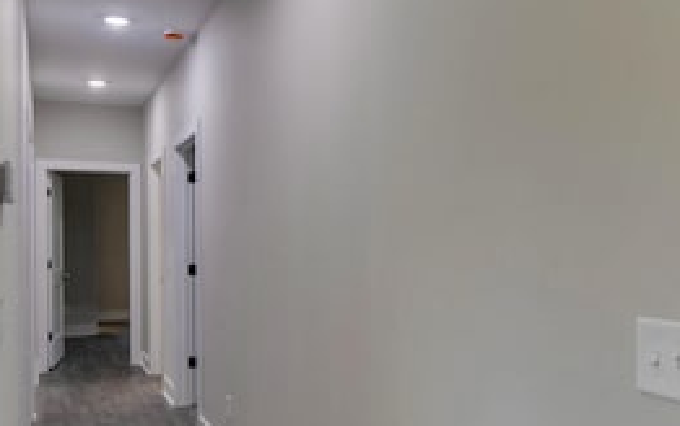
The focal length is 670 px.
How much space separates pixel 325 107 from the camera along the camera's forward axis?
8.47 feet

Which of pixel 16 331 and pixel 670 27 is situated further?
pixel 16 331

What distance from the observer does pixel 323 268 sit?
2.57m

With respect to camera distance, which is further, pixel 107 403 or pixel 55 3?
pixel 107 403

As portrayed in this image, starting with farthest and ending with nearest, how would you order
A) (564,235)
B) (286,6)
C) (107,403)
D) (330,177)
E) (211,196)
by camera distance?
(107,403) → (211,196) → (286,6) → (330,177) → (564,235)

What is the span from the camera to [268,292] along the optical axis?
318 cm

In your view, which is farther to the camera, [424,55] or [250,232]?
[250,232]

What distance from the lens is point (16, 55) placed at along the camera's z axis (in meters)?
3.04

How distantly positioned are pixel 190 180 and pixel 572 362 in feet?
14.0

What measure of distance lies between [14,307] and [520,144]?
1959 mm

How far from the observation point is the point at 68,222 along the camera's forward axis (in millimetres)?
9981

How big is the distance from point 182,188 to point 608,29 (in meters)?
4.39

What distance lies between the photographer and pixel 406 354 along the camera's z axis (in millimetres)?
1975

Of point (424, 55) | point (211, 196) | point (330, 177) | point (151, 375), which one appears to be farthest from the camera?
point (151, 375)

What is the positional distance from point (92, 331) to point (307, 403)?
26.1 ft

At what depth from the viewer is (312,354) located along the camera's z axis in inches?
104

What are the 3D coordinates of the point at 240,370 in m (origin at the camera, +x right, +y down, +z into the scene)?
(-0.53, 0.85, 3.62)

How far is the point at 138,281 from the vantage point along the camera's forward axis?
7.12 meters

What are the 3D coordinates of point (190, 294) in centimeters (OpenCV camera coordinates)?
(-115, 65, 529)

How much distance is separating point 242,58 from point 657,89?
2.78 metres

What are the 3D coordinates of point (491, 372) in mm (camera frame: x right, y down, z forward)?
(365, 383, 1572)

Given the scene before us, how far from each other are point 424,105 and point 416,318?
1.99 ft

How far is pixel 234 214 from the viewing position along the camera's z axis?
3706 mm
